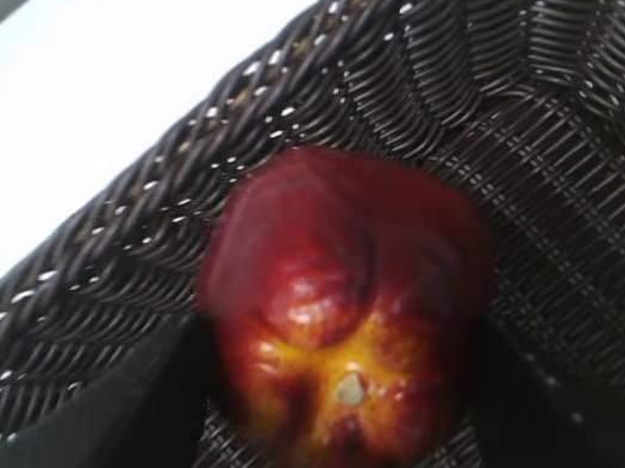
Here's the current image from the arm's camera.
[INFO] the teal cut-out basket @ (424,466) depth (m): No teal cut-out basket visible.
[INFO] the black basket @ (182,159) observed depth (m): 0.156
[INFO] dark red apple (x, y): (343,314)
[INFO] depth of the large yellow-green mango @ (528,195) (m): Not in frame.
